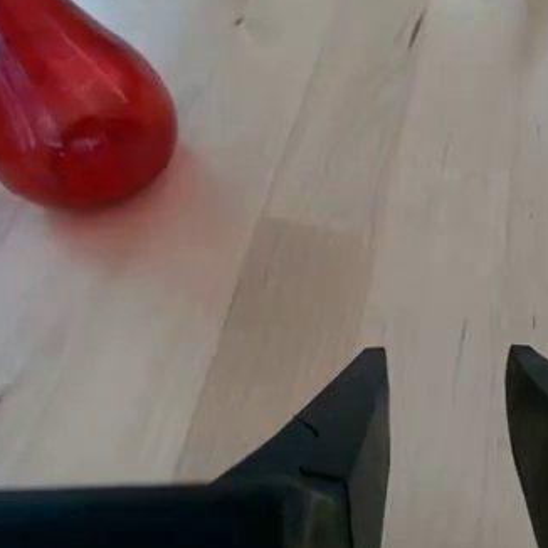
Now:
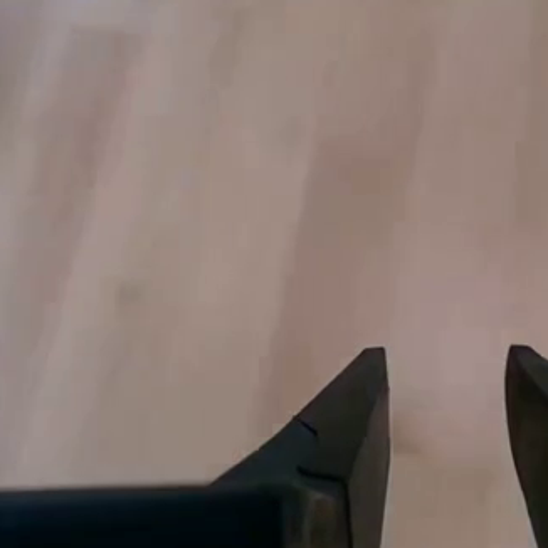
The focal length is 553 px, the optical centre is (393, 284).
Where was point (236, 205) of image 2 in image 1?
[144, 298]
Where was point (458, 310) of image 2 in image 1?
[415, 430]
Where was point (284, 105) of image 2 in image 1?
[219, 187]
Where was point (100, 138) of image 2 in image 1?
[0, 222]
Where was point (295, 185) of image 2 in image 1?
[219, 275]
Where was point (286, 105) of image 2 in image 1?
[221, 187]
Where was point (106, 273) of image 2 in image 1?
out of view
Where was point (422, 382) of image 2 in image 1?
hidden
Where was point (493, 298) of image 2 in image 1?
[462, 415]
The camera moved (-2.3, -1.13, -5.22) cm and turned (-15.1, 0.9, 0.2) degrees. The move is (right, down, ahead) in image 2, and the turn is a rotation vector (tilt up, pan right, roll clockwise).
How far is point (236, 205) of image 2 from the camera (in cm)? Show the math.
Match in image 1: (144, 298)
Lens distortion: small
Corrected for the turn = (144, 298) rotated by (15.1, -0.9, -0.2) degrees = (126, 150)
Shift in x = 126 - 236 = -110 px
Pixels from centre = 126 - 393 = -267 px
Depth = (focal length × move right - pixels from centre × move ahead) / shift = (553 × (-2.3) - (-267) × (-5.22)) / (-110) = (-1271.9 - 1393.74) / (-110) = -2665.64 / (-110) = 24.2 cm
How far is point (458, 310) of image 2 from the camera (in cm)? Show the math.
Match in image 1: (415, 430)
Lens distortion: small
Corrected for the turn = (415, 430) rotated by (15.1, -0.9, -0.2) degrees = (406, 281)
Shift in x = 406 - 458 = -52 px
Pixels from centre = 406 - 393 = 13 px
Depth = (focal length × move right - pixels from centre × move ahead) / shift = (553 × (-2.3) - 13 × (-5.22)) / (-52) = (-1271.9 - (-67.86)) / (-52) = -1204.04 / (-52) = 23.2 cm
